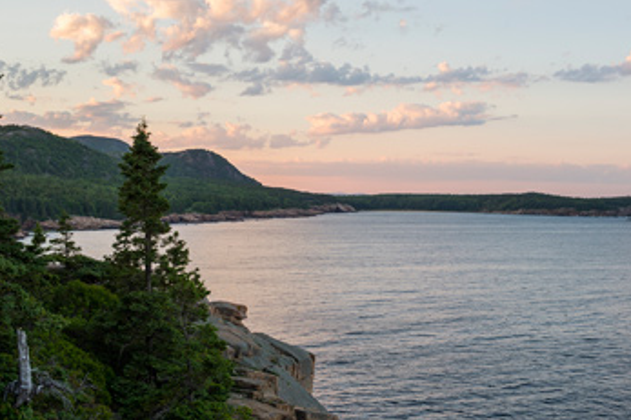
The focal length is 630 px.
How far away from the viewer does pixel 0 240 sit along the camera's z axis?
3628 centimetres

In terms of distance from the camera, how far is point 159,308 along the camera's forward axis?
111 ft

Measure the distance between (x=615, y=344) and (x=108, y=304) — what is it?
1813 inches

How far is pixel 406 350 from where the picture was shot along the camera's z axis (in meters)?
60.5

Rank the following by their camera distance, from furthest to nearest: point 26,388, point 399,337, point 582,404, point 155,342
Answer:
1. point 399,337
2. point 582,404
3. point 155,342
4. point 26,388

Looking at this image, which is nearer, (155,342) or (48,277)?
(155,342)

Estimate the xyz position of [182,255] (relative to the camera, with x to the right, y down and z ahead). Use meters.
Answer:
(-7.72, 2.79, 39.11)

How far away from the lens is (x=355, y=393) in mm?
48821

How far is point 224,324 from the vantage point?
51.9 meters

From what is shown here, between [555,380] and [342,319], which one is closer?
[555,380]

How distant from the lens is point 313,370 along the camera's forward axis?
174ft

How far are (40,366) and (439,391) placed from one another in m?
29.8

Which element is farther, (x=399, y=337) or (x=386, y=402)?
(x=399, y=337)

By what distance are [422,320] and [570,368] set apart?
24.4 m

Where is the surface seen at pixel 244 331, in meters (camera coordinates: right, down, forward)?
(-5.64, 10.07, 52.75)

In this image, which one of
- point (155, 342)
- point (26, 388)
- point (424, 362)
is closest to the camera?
point (26, 388)

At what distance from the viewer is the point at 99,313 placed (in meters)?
37.8

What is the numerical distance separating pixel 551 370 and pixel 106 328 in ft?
116

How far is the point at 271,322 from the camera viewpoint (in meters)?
76.5

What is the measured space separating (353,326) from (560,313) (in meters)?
26.7

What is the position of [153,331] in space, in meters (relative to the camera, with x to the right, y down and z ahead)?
(-8.36, 6.48, 34.56)

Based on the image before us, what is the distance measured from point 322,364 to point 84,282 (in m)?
20.8

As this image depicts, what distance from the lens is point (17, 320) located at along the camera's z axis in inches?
1021
